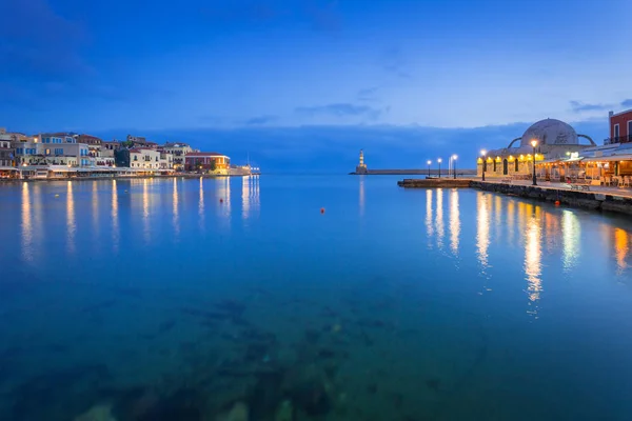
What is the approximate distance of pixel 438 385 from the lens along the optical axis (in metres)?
5.72

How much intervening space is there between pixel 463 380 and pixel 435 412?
92 centimetres

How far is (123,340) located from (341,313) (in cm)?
395

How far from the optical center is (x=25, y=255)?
15.1 m

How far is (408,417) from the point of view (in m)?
5.02

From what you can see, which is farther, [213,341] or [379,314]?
[379,314]

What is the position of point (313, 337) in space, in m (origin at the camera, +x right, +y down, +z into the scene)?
(-0.04, 2.12, 7.34)

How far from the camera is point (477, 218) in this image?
83.6 feet

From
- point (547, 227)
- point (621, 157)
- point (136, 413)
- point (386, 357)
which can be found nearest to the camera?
point (136, 413)

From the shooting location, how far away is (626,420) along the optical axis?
4.93m

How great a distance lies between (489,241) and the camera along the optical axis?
688 inches

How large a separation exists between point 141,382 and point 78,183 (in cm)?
7663

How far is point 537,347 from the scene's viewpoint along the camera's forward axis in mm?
6883

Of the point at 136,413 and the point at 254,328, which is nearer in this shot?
the point at 136,413

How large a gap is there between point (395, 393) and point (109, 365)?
13.4ft

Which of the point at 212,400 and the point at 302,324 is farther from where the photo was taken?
the point at 302,324

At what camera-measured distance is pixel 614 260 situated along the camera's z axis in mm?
13359

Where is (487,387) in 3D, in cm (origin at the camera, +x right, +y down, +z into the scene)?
(220, 228, 565)

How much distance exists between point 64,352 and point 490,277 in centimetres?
973

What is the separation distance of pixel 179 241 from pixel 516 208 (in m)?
22.6

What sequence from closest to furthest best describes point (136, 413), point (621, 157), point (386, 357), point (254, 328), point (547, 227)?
point (136, 413) < point (386, 357) < point (254, 328) < point (547, 227) < point (621, 157)

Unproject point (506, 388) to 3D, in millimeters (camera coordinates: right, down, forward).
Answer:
(2433, 2285, 5621)

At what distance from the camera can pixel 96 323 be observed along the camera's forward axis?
824cm
